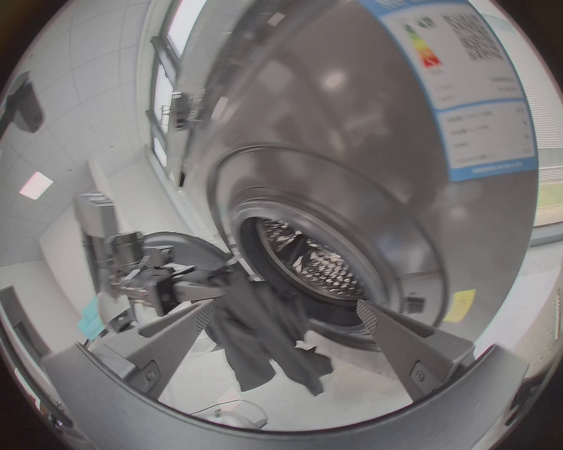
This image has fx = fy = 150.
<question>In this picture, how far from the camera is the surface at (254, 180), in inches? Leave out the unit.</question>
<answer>6.8</answer>
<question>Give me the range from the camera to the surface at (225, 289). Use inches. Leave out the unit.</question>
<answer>7.5</answer>
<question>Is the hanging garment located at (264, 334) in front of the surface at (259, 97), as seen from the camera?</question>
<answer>no</answer>
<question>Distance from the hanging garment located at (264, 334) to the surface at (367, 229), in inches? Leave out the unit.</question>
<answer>7.7</answer>
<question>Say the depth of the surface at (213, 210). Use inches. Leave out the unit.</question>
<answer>12.4</answer>
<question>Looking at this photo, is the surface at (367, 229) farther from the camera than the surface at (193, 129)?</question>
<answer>no</answer>
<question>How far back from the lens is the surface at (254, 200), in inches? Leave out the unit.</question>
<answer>7.8</answer>
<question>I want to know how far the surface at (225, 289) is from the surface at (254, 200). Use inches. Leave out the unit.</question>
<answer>5.0</answer>
